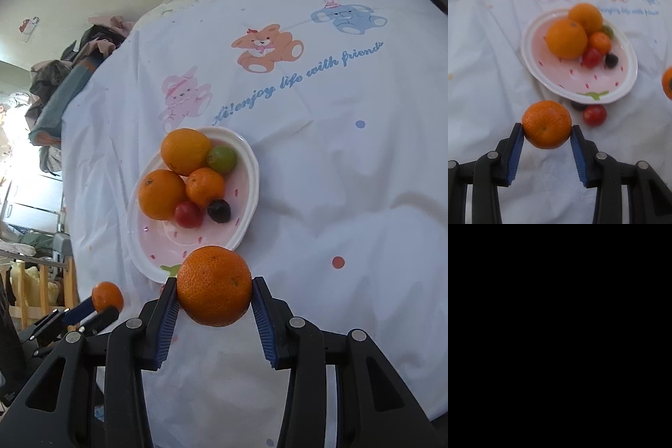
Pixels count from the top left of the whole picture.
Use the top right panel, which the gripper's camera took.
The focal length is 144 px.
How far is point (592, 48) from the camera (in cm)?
20.9
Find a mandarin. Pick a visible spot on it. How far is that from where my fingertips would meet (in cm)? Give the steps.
Where the fingertips would meet: at (546, 129), depth ≈ 13.1 cm
Mandarin: at (547, 127), depth ≈ 10.8 cm
Ahead = object depth - fingertip depth = 10.8 - 13.1 = -2.3 cm
Right of the fingertips ≈ 0.1 cm
Down from the fingertips ≈ -0.8 cm
Total distance = √(ahead² + right² + down²) = √((-2.3)² + 0.1² + (-0.8)²) = 2.4 cm
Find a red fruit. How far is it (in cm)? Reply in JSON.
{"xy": [594, 115], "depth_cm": 17.4}
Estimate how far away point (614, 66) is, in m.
0.23
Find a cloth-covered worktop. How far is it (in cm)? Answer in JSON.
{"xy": [464, 73], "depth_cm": 17.7}
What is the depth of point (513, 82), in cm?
19.3
